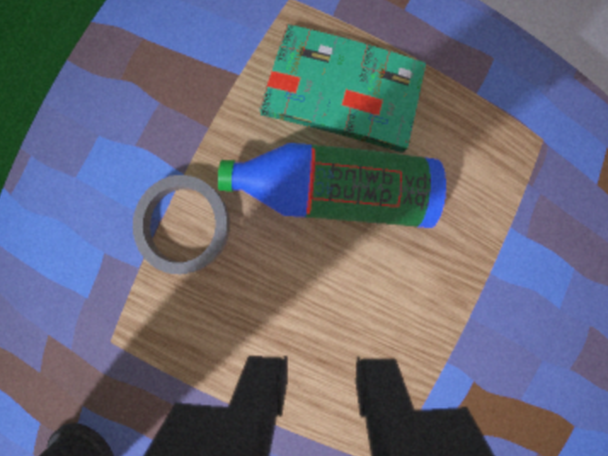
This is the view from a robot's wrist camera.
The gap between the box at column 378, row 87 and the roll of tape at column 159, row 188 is 9.2 centimeters.
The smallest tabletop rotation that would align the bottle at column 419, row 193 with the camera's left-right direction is 4 deg.
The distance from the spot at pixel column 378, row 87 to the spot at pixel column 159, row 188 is 24.7 centimeters.
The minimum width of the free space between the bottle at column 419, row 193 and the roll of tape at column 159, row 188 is 0.6 centimeters.
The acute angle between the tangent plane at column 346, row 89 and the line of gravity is 90 deg.
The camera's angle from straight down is 3 deg.
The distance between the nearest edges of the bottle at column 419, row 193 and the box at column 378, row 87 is 1.3 centimeters.
